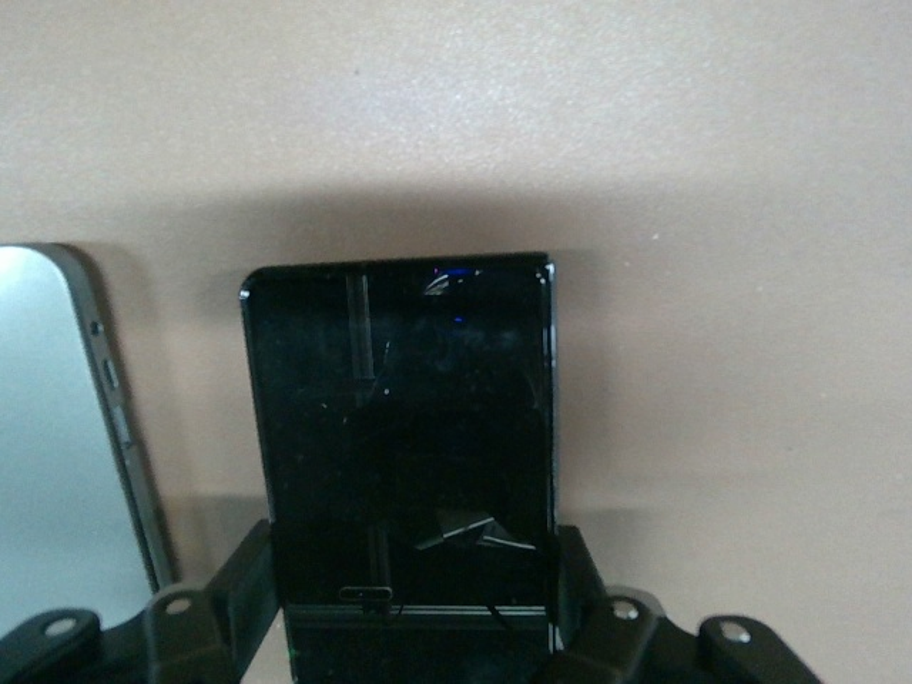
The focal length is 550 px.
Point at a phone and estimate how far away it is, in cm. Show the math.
Pixel: (403, 374)
Edge pixels: (266, 472), (554, 467)
Size in the image = sqrt((554 - 266)^2 + (472 - 467)^2) = 288 px
Real size ≈ 6.6 cm
Depth = focal length * real size / size in the image = 550 * 6.6 / 288 = 12.6 cm
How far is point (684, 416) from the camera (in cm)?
14.1
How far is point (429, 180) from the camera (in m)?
0.127
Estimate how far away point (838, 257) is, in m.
0.128
